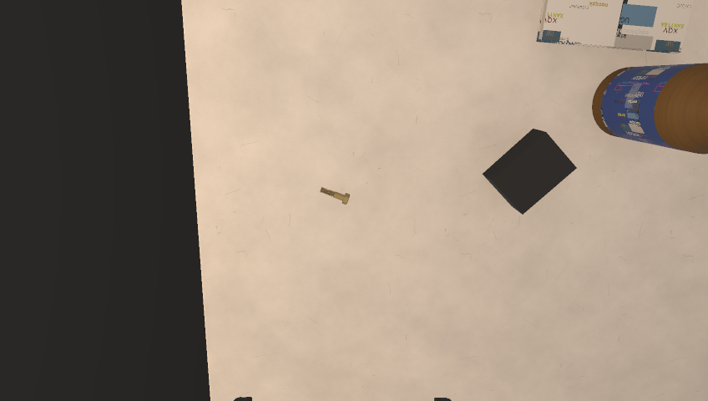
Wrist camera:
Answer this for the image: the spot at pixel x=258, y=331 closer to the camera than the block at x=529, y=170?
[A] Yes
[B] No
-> [B] No
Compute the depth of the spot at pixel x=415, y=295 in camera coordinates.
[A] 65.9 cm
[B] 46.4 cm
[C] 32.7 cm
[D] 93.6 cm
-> [B] 46.4 cm
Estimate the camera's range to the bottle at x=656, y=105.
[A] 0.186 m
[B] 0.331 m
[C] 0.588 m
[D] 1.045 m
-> [B] 0.331 m
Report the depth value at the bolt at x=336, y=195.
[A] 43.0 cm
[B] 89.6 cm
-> [A] 43.0 cm
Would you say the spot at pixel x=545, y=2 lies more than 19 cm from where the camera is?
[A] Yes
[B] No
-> [A] Yes
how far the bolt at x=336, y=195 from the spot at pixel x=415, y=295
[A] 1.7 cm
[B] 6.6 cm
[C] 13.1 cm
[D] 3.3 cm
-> [C] 13.1 cm
